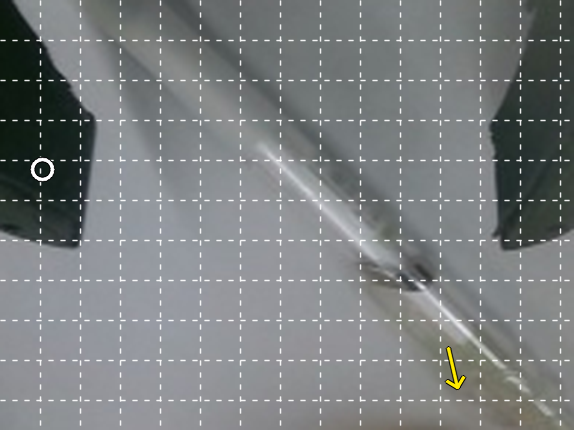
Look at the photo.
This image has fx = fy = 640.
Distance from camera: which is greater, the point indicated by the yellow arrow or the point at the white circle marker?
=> the point indicated by the yellow arrow
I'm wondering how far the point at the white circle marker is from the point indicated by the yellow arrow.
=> 10.0 cm
